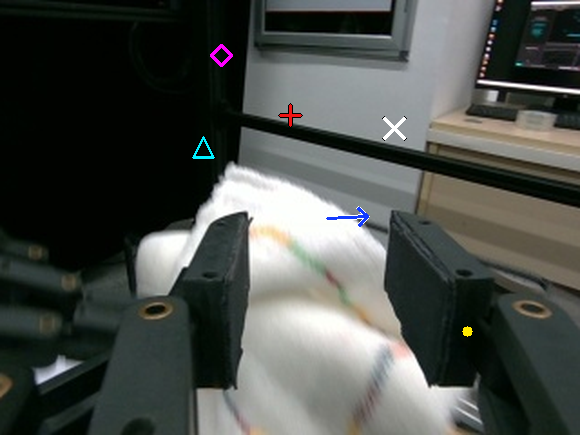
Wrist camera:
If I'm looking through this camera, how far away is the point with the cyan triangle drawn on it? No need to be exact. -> 1.5 m
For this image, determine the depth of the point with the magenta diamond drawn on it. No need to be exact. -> 1.4 m
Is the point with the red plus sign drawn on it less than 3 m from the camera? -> yes
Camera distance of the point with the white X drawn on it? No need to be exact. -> 1.3 m
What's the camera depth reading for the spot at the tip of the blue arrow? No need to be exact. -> 1.5 m
